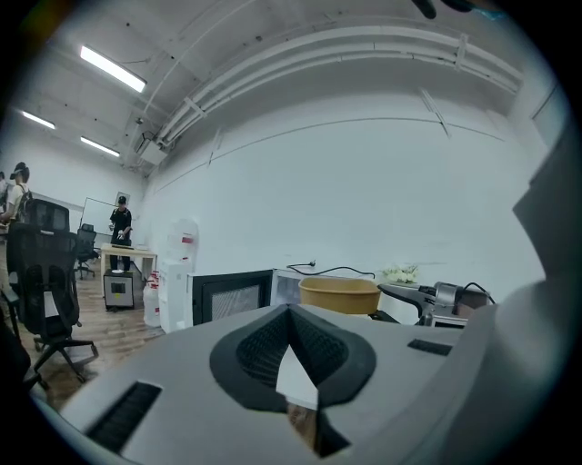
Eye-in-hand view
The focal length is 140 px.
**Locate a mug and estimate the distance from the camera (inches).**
I can't see the mug here.

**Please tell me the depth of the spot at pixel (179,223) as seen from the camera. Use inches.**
55.0 in

